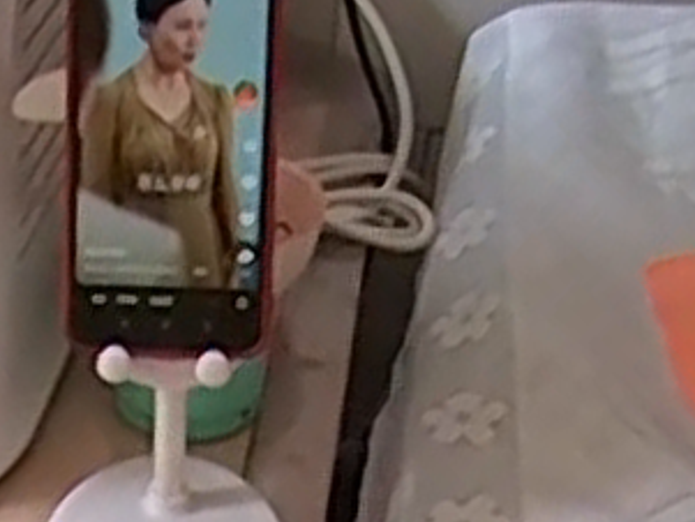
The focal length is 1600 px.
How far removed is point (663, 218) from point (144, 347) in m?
0.41

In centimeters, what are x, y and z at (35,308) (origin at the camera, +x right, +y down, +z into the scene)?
(-13.0, 2.0, 66.1)

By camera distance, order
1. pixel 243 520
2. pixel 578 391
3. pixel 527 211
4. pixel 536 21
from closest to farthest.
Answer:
pixel 243 520 < pixel 578 391 < pixel 527 211 < pixel 536 21

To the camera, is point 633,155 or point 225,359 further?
point 633,155

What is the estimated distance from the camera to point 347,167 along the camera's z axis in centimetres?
96.5

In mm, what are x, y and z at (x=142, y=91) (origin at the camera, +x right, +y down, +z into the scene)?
(-74, -61, 573)

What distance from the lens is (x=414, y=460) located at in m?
0.74

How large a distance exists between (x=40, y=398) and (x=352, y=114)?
41.4cm

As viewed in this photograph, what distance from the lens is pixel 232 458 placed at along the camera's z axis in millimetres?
702

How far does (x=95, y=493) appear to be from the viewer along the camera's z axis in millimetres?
661

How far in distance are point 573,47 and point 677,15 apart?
2.93 inches

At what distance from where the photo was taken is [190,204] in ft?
1.90

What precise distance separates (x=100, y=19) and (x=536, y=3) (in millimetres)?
554

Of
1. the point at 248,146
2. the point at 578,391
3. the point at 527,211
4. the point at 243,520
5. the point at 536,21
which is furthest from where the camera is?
the point at 536,21

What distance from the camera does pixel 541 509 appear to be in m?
0.69

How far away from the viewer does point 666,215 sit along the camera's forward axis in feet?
3.00

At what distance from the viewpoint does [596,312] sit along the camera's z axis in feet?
2.65

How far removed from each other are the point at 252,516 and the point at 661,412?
0.21 metres

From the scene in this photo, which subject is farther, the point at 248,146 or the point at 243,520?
the point at 243,520

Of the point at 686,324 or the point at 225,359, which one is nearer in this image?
the point at 225,359

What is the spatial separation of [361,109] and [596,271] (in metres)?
0.25

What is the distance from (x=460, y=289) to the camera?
32.94 inches

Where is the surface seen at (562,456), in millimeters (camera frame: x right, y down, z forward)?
(93, 85, 712)
